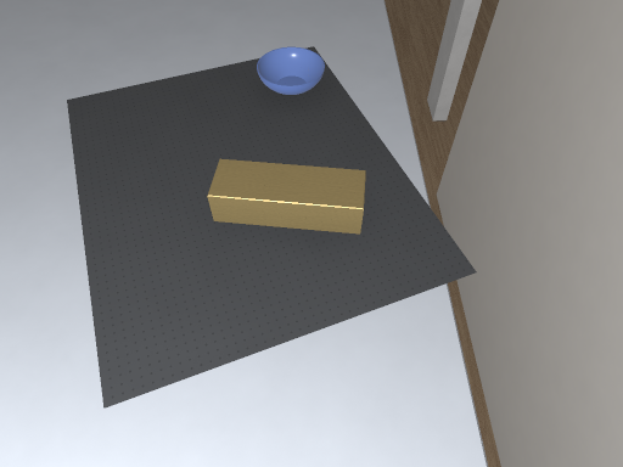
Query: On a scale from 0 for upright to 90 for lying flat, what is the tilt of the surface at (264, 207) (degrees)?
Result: 1°.
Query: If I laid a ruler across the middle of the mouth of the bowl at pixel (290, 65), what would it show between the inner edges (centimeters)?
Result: 9 cm.
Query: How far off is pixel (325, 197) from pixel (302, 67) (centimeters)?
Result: 27 cm.
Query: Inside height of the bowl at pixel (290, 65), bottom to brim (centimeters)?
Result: 3 cm.
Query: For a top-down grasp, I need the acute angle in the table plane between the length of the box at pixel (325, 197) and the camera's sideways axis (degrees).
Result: 6°.
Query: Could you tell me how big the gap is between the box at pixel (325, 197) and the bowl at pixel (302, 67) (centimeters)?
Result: 15 cm.
